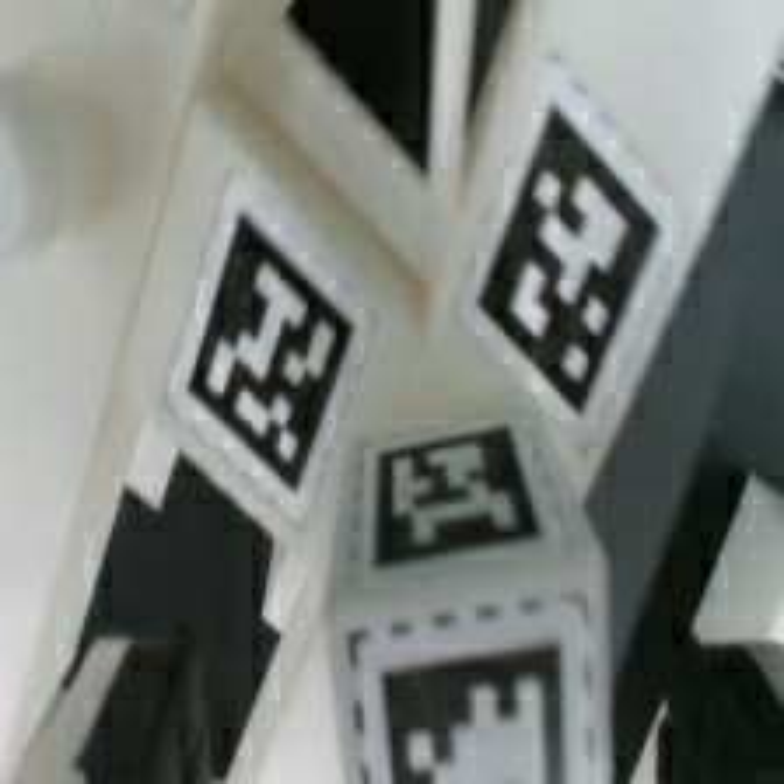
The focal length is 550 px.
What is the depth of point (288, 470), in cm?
9.9
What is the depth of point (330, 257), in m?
0.093
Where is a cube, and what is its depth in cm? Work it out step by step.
Position in the image: (470, 610)
Edges: (334, 598), (603, 598)
Size in the image = 603 − 334 = 269 px
Real size ≈ 3.1 cm
Depth = focal length × real size ÷ size in the image = 550 × 3.1 ÷ 269 = 6.3 cm
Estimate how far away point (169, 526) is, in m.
0.209
